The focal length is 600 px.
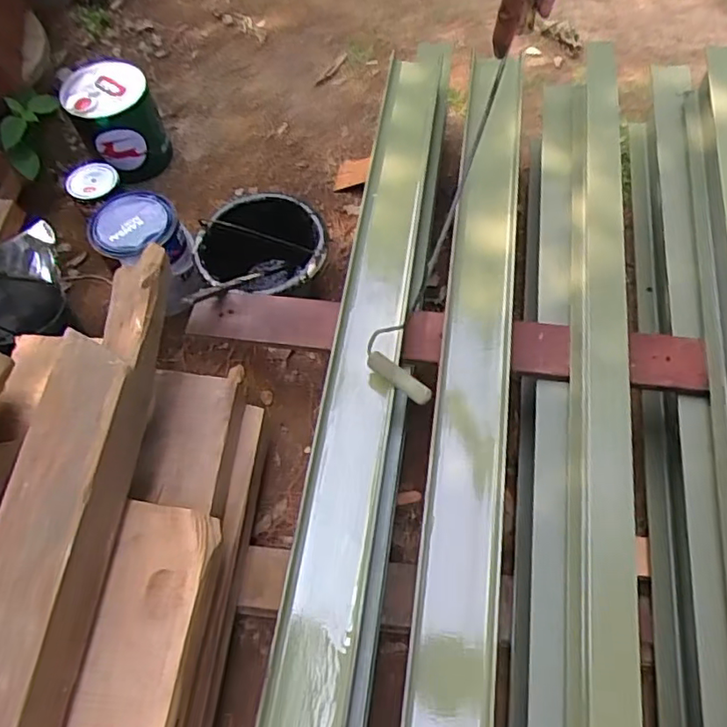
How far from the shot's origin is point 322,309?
3.144ft

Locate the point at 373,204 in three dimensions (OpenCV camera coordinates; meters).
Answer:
(0.017, -0.264, 0.995)

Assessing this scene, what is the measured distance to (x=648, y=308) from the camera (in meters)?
1.150

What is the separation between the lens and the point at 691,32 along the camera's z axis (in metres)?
1.657

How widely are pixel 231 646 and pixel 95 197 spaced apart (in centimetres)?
94.9

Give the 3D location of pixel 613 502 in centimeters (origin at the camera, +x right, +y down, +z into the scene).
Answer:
(39.7, 22.1, 95.3)

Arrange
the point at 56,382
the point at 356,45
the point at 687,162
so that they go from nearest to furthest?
the point at 56,382
the point at 687,162
the point at 356,45

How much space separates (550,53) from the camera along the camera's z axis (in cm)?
158.2

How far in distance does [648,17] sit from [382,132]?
1.203m

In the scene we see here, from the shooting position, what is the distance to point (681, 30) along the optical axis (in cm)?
164.6

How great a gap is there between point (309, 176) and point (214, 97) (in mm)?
423

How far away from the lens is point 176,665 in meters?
0.707

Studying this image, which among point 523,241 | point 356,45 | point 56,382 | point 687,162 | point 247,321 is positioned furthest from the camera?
point 356,45

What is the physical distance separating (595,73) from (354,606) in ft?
3.130

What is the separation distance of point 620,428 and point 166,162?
117.8 cm

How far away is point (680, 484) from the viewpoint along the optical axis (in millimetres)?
952

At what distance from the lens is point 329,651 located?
71.0cm

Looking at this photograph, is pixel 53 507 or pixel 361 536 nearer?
pixel 53 507

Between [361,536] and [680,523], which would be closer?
[361,536]

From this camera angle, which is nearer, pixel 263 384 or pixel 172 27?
pixel 263 384

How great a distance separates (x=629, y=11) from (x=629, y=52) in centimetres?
25.3

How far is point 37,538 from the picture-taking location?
673 mm

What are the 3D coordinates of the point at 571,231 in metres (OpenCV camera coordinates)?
(0.353, -0.224, 1.018)
